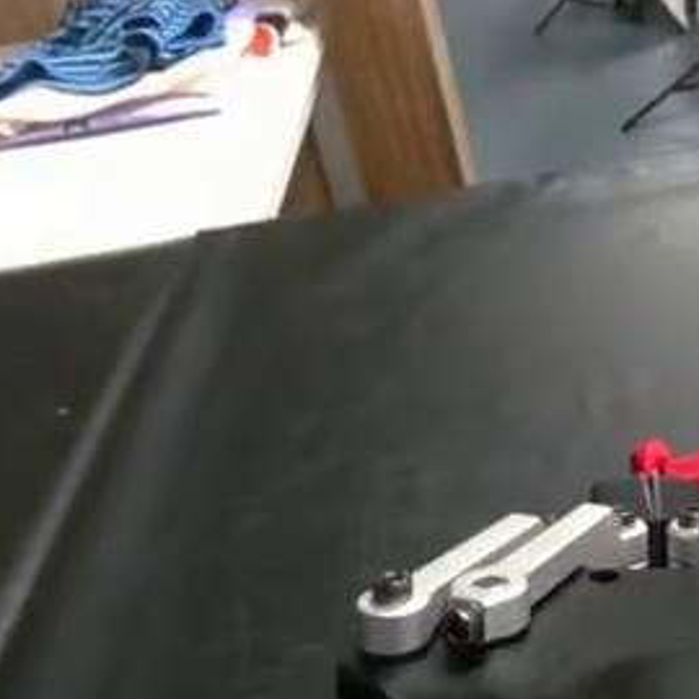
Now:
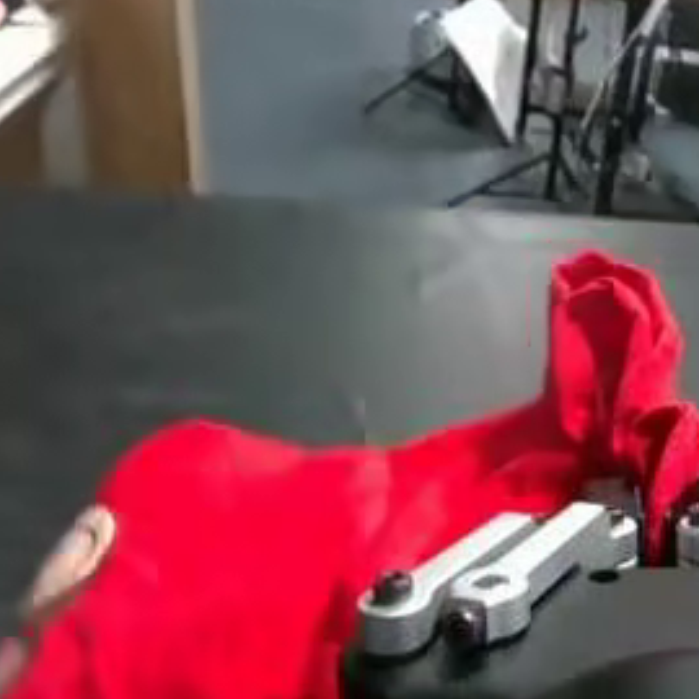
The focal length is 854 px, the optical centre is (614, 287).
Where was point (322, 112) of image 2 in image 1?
[499, 44]
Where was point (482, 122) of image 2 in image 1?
[652, 15]
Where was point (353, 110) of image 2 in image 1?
[527, 34]
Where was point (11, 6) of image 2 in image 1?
[280, 29]
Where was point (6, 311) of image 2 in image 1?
[445, 338]
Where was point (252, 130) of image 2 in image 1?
hidden
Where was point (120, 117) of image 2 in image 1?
[378, 106]
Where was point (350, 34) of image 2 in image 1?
out of view
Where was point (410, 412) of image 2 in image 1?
out of view
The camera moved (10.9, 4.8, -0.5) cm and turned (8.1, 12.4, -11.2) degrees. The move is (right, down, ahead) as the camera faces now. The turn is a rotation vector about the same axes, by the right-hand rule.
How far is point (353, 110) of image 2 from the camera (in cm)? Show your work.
Same point in image 1: (527, 34)
Lens distortion: small
Corrected for the turn = (527, 34) rotated by (-8.1, -12.4, 11.2) degrees = (381, 123)
Parallax in x = 381 - 353 = 28 px
Pixels from centre = 381 - 614 = -233 px
Depth = (focal length * move right - pixels from centre * move ahead) / parallax = (854 * 10.9 - (-233) * (-0.5)) / 28 = (9308.6 - 116.5) / 28 = 9192.1 / 28 = 328.3 cm
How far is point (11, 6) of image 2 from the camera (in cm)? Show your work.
Same point in image 1: (280, 29)
Lens distortion: too large to triangulate
Depth by eye: about 83.4 cm
